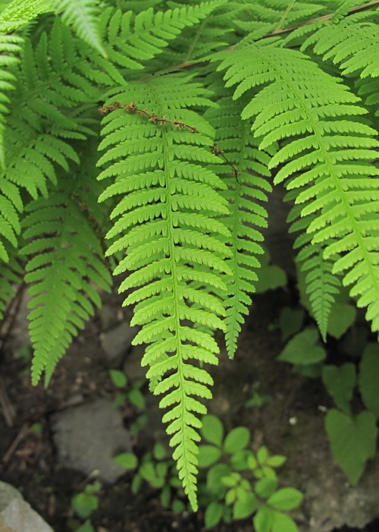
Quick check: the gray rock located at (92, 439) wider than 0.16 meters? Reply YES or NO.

NO

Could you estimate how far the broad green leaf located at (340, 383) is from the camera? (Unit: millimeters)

563 millimeters

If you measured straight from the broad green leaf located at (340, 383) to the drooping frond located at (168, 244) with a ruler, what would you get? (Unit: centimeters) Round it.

28 centimeters

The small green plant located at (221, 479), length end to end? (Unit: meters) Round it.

0.15 meters

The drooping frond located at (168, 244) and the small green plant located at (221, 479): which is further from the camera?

the small green plant

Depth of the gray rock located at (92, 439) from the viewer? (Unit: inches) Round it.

23 inches

